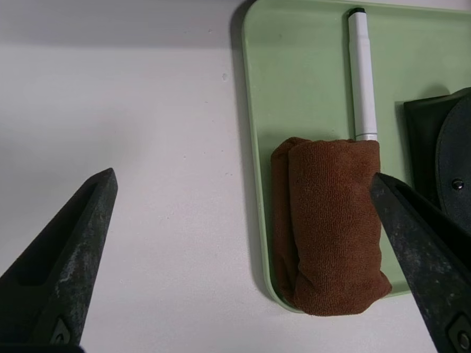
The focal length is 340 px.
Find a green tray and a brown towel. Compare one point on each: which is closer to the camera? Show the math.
Green tray: at (443, 50), depth ~ 34.6 cm
Brown towel: at (333, 281), depth ~ 23.4 cm
Comparison: 23.4 < 34.6
Closer to the camera: brown towel
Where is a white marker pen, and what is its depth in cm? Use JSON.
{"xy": [358, 35], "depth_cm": 30.4}
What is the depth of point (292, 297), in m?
0.264
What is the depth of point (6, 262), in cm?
23.4
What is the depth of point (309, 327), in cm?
28.9
